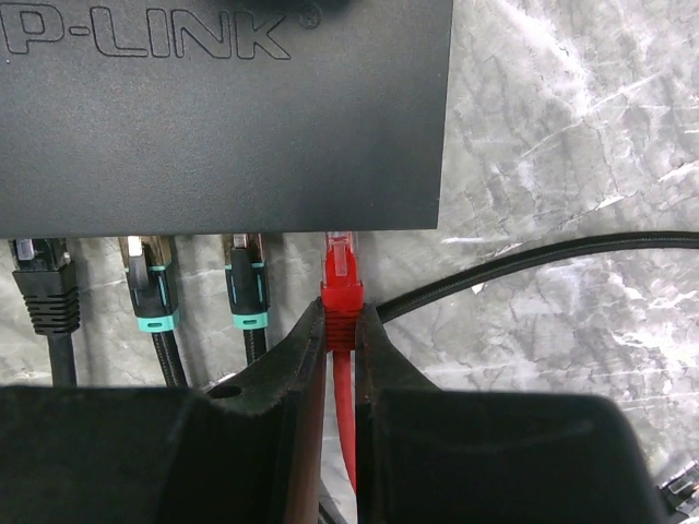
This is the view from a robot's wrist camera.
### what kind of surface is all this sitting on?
Grey marble-look surface

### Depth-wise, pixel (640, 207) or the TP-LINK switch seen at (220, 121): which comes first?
the TP-LINK switch seen at (220, 121)

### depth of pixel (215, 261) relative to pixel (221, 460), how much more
4.1 inches

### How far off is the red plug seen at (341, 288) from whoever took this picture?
5.2 inches

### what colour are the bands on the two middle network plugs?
Turquoise

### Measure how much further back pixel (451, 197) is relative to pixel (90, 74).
1.8 inches

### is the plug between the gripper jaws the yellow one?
No, it's red

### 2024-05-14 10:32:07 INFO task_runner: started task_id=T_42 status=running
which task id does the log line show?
The log line shows task id T_42.

